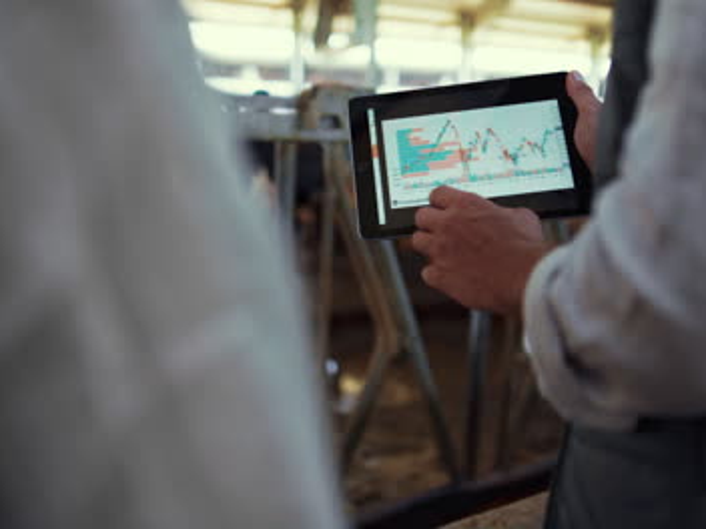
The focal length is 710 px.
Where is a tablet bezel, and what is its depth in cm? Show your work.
Pixel: (454, 105)
Edge pixels: (354, 153), (574, 133)
Size in pixels = sqrt((574 - 354)**2 + (153 - 133)**2) = 221 px
True size ~ 19.0 cm
Distance = focal length * true size / size in pixels = 710 * 19.0 / 221 = 61.0 cm
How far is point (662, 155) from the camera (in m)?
0.31
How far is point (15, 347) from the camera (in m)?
0.24
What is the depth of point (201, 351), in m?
0.24
